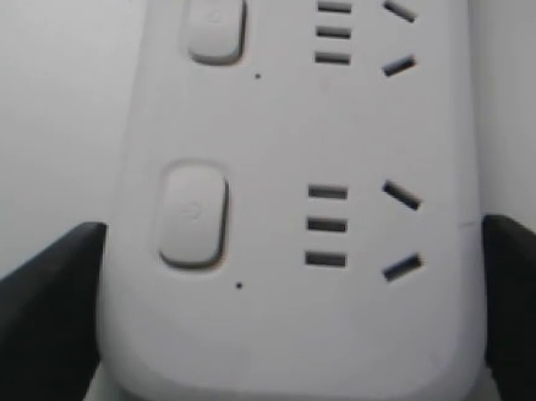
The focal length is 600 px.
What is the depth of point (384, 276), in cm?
10.9
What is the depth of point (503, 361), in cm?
10.9
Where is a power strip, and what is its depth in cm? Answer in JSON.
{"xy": [311, 128], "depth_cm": 11.9}
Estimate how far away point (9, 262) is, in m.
0.136
